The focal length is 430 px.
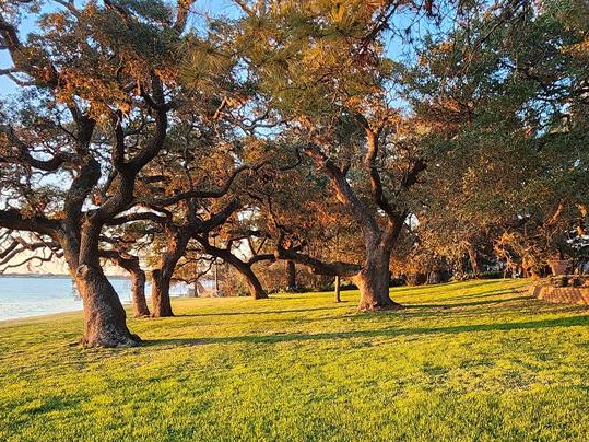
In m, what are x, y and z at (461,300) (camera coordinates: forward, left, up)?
(16.73, -7.15, -3.35)

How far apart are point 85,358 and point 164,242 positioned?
11734 mm

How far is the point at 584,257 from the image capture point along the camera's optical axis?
27.8 metres

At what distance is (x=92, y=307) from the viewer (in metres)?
10.8

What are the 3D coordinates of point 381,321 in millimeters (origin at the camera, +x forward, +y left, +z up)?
(11764, -2613, -2910)

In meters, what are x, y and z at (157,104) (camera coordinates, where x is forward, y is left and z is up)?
(9.64, 2.54, 2.21)

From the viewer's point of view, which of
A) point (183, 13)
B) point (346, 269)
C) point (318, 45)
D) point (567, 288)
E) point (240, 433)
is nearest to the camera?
point (318, 45)

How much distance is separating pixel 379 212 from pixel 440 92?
11598mm

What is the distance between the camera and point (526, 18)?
3324 mm

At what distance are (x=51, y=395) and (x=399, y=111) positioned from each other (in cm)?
855

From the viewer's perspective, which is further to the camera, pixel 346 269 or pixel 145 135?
pixel 346 269

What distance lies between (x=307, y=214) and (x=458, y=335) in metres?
10.2

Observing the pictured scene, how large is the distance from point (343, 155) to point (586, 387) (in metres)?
10.7

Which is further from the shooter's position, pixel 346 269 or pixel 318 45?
pixel 346 269

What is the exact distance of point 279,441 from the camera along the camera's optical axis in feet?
12.2

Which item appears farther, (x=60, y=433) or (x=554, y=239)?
(x=554, y=239)

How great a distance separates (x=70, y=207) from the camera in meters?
11.2

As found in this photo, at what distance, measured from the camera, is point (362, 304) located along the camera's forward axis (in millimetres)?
14643

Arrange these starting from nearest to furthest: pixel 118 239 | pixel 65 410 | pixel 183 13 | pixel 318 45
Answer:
1. pixel 318 45
2. pixel 65 410
3. pixel 183 13
4. pixel 118 239

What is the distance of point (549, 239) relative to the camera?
17.3 metres

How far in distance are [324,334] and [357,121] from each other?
590cm

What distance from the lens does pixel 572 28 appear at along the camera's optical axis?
21.0 ft

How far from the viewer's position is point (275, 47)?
10.8ft
